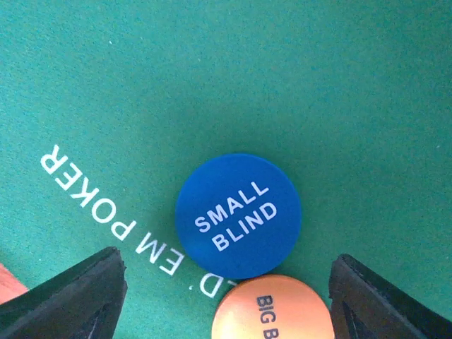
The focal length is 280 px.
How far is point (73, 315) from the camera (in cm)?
6.6
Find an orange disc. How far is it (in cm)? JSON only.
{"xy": [270, 306], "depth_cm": 10.9}
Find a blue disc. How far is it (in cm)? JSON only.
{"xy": [239, 206], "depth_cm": 10.5}
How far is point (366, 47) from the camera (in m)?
0.103
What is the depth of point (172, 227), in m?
0.111
